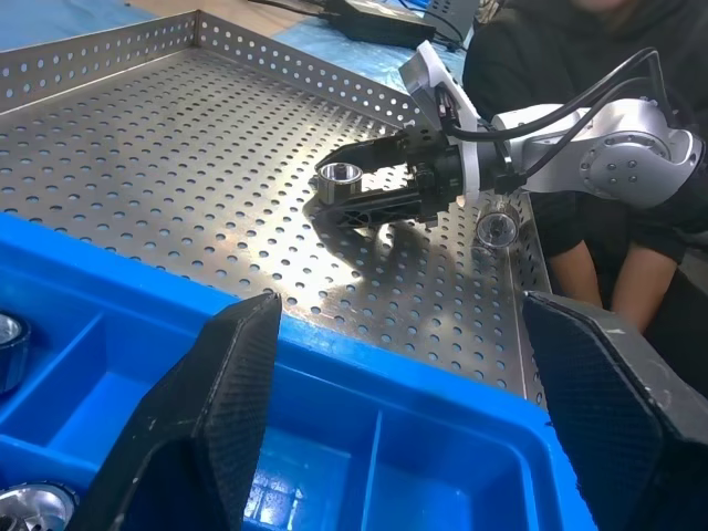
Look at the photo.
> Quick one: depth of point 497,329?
299 millimetres
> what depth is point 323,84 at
535 millimetres
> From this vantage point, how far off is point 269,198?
335 millimetres
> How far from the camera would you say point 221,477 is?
64 millimetres
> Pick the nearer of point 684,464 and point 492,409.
Point 684,464
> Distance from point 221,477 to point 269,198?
287 millimetres
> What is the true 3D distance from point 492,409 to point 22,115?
380 millimetres
